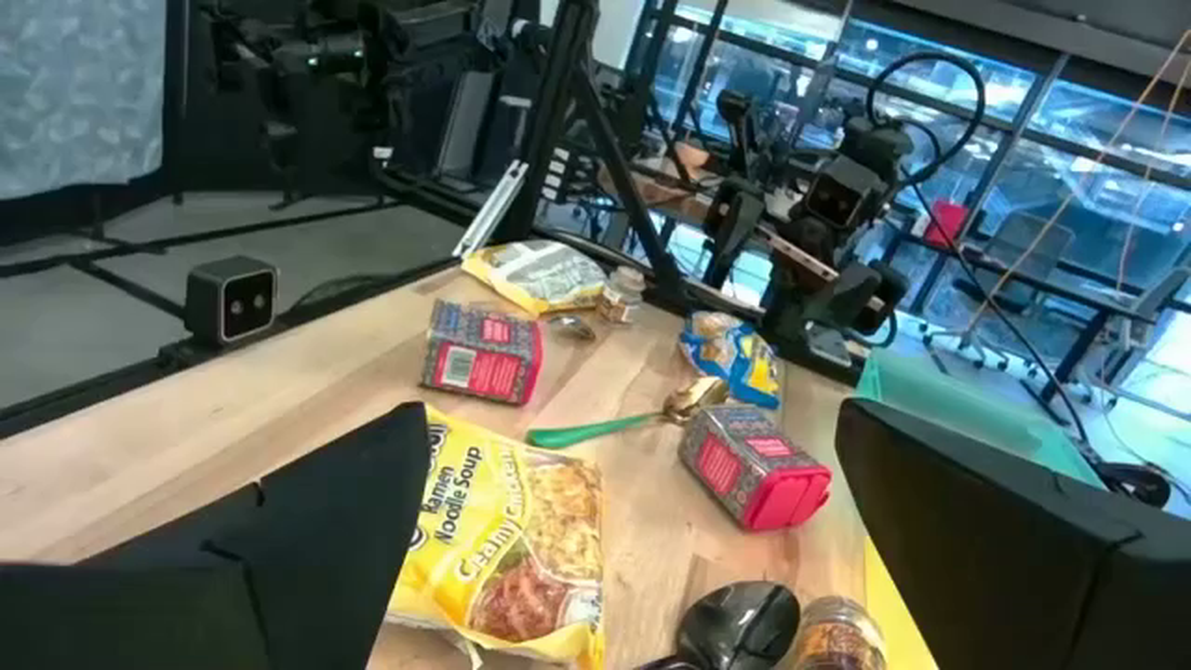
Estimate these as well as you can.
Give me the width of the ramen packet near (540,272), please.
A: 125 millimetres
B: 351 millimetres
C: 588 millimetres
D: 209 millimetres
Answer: A
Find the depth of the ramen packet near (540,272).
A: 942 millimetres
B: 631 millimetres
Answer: B
